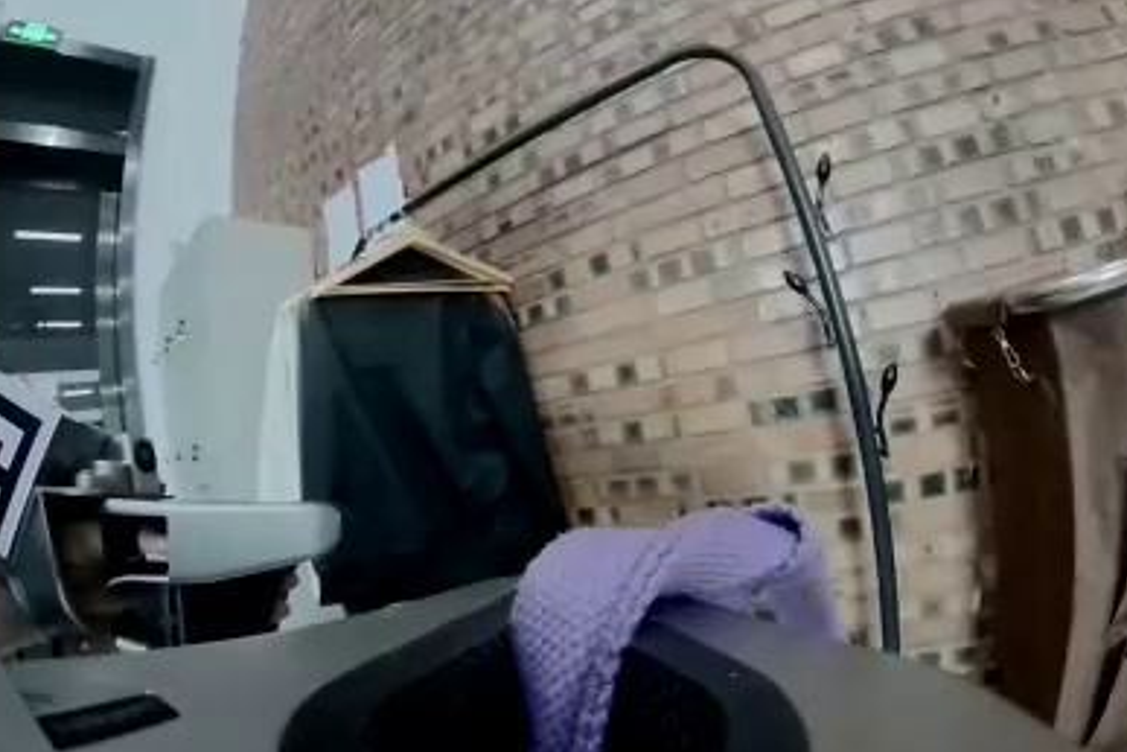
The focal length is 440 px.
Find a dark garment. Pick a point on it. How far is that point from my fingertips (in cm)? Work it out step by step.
Where the fingertips would meet: pixel (537, 549), depth: about 10.7 cm
Dark garment: pixel (420, 418), depth: about 84.9 cm
Ahead = object depth - fingertip depth = 84.9 - 10.7 = 74.2 cm
Right of the fingertips: about -28.1 cm
Down from the fingertips: about 9.8 cm
Distance = sqrt(ahead^2 + right^2 + down^2) = sqrt(74.2^2 + (-28.1)^2 + 9.8^2) = 79.9 cm
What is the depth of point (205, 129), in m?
2.119
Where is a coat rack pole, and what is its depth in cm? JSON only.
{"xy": [697, 51], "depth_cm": 60.4}
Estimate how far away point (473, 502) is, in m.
0.870
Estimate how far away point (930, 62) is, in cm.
58.4
